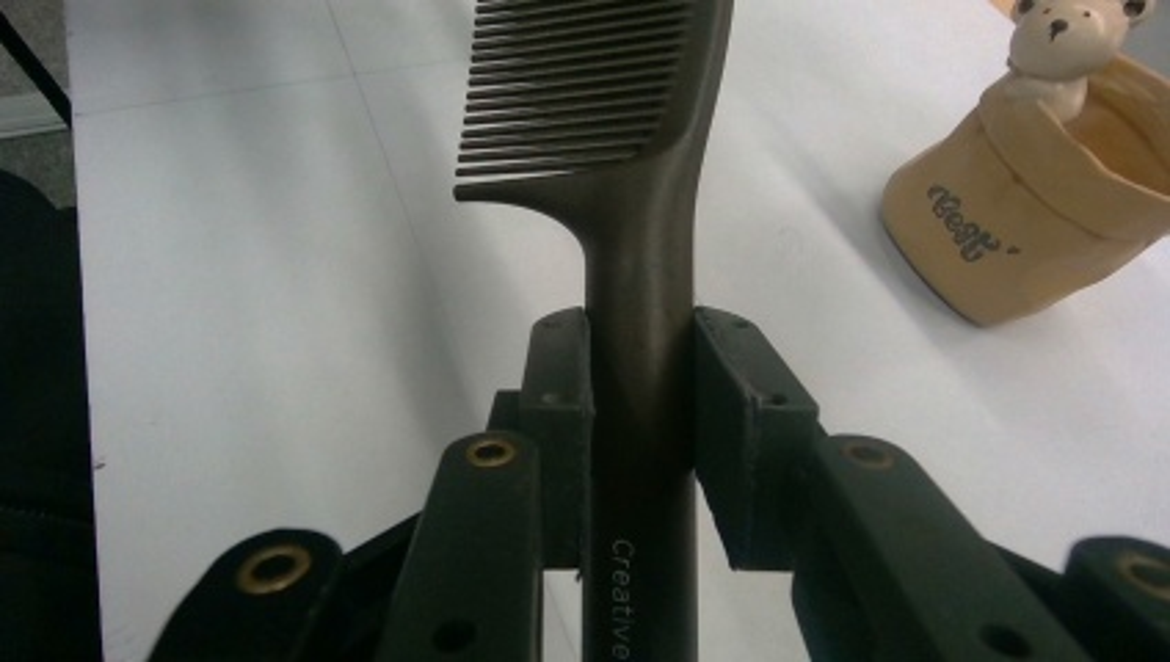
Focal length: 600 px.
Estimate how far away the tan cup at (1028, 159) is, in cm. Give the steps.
Actual size ≈ 7.4 cm
Edges: (983, 96), (1109, 271)
Size in the image = sqrt((1109 - 983)^2 + (271 - 96)^2) = 216 px
Depth = focal length * actual size / size in the image = 600 * 7.4 / 216 = 20.6 cm
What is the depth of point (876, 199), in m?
0.274
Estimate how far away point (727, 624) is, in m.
0.173
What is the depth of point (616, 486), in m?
0.088
